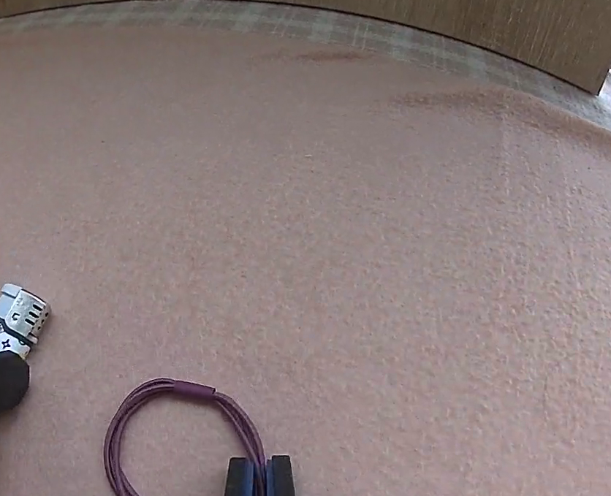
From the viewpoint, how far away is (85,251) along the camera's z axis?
0.158m

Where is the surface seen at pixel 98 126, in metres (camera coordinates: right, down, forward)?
(-0.098, -0.065, 0.201)

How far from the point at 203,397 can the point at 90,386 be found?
3.8 centimetres

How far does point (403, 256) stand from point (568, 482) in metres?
0.099

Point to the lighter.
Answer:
[12,323]

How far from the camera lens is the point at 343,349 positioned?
14.0cm

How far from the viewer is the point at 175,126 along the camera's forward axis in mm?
199

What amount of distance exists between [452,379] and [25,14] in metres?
0.420

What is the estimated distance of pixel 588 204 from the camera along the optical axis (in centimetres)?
19.0

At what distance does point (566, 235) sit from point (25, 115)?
0.278 metres

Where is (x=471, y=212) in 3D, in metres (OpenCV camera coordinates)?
(0.068, -0.017, 0.178)

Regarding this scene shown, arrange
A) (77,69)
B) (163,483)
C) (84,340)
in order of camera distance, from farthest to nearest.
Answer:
(77,69), (84,340), (163,483)

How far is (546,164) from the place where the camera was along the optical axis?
0.663ft

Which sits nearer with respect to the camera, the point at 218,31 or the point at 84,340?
the point at 84,340

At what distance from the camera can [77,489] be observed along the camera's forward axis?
10.8 cm

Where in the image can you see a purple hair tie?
(147, 454)

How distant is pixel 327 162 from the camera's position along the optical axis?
187 mm

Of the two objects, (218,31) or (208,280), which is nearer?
(208,280)

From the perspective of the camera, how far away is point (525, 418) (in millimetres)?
130
